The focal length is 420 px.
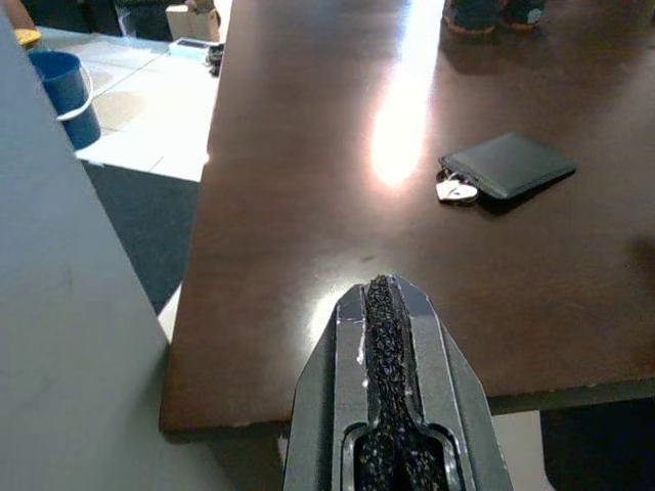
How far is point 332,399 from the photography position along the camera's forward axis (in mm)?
70

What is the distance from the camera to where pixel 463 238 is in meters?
0.27

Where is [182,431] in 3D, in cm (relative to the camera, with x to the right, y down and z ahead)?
(-6.3, 7.8, 18.5)

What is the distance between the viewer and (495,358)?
8.36 inches

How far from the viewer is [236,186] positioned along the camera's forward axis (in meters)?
0.31

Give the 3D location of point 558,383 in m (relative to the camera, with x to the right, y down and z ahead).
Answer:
(0.112, 0.063, 0.203)

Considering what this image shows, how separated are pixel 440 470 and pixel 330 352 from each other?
2.8 centimetres

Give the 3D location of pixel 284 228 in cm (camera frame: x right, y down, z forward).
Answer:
(-2.9, -1.6, 27.7)

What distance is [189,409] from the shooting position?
0.19 metres

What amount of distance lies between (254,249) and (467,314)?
132 millimetres

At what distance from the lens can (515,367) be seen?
0.21m

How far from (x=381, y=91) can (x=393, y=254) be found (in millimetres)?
235

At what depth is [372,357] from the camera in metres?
0.07

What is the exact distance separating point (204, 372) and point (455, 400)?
16.1 cm

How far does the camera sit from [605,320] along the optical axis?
226 millimetres

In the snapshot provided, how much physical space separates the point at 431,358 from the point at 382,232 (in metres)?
0.20

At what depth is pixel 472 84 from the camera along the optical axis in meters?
0.44

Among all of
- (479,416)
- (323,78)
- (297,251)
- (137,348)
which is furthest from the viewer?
(323,78)

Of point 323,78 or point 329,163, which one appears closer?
point 329,163

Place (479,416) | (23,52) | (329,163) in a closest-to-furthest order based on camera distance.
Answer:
(479,416)
(23,52)
(329,163)

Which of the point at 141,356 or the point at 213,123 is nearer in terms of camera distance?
the point at 141,356

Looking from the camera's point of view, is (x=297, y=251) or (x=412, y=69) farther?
(x=412, y=69)

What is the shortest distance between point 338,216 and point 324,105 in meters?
0.17
